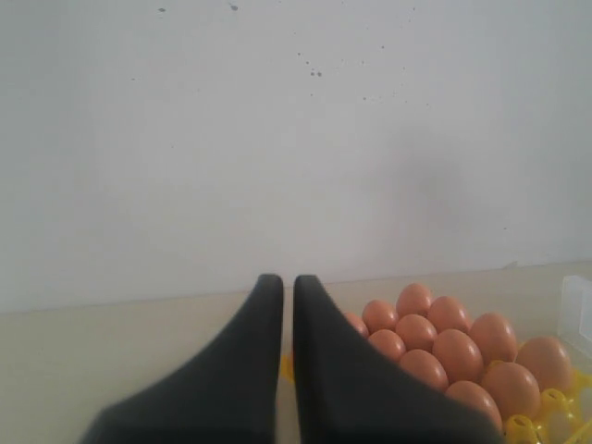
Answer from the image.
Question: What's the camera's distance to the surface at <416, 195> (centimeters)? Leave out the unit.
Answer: 68.3

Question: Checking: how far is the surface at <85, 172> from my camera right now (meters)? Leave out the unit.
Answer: 0.641

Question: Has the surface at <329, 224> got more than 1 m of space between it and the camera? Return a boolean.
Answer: false

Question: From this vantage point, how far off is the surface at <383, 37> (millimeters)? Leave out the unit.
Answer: 616

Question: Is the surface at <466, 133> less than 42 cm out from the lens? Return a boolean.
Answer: false

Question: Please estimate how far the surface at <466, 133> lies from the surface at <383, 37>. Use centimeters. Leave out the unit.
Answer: 18.3

